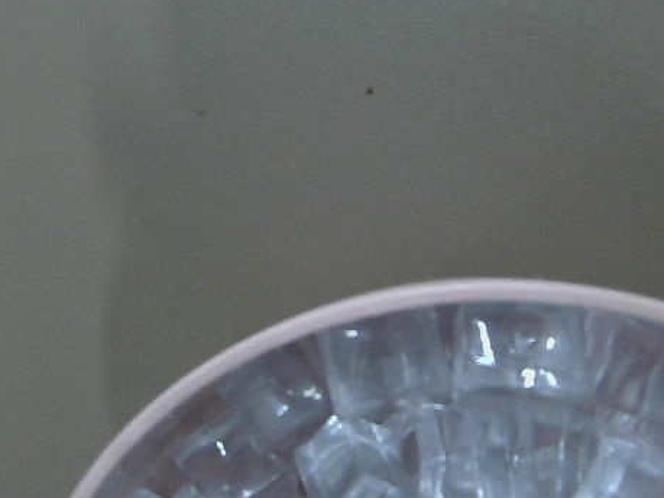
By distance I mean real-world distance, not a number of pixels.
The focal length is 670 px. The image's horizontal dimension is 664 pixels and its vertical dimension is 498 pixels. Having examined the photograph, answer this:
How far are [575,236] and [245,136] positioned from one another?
109 millimetres

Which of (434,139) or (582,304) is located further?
(434,139)

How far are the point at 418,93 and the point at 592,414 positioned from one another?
106mm

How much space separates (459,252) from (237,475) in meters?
0.096

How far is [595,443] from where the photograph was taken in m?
0.158

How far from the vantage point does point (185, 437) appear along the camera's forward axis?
0.167m

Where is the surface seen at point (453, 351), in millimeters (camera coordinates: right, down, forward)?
(29, 24, 160)

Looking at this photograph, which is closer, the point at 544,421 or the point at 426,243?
the point at 544,421

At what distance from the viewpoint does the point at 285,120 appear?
0.214 meters

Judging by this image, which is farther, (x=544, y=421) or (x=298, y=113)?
(x=298, y=113)

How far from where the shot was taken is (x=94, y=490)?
0.148 m

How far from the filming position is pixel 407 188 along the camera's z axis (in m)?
0.213

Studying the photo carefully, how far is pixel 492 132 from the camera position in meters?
0.207

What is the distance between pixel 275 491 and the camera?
17.2 cm

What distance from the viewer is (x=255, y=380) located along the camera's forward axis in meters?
0.165

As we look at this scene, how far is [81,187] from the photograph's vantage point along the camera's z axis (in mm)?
225

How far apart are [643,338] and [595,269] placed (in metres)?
0.061

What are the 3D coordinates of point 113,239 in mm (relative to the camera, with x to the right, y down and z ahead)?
(-75, -3, 227)

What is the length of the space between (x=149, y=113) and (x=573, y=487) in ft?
0.541

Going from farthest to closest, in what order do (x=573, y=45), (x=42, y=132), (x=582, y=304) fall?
(x=42, y=132)
(x=573, y=45)
(x=582, y=304)

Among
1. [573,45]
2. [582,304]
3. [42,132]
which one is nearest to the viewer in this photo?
[582,304]

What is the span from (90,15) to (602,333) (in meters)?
0.180

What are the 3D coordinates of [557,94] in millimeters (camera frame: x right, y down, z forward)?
(68, -47, 203)
